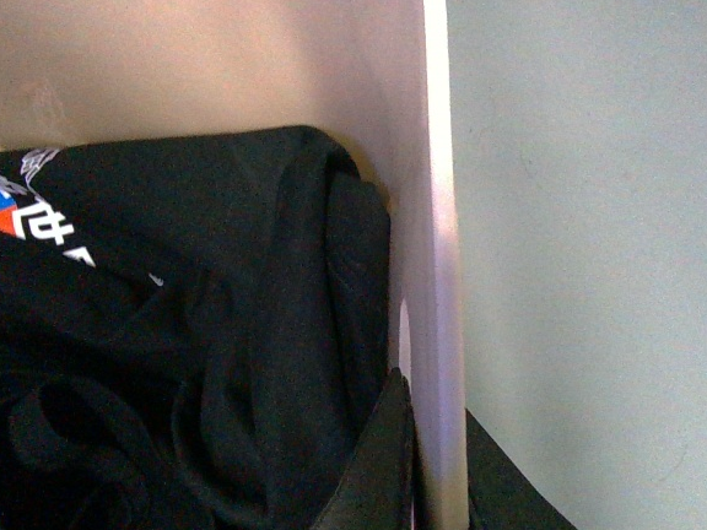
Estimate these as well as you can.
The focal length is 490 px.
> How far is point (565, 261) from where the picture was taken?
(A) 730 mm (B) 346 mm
(B) 346 mm
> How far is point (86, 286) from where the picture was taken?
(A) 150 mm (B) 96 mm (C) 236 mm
(C) 236 mm
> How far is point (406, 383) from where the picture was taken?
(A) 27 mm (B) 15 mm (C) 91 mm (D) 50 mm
(C) 91 mm
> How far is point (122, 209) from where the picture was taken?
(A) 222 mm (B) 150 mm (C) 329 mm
(A) 222 mm
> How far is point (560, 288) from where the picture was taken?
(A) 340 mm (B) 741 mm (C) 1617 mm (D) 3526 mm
(A) 340 mm
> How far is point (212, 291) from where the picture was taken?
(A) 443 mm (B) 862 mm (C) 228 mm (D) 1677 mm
(C) 228 mm
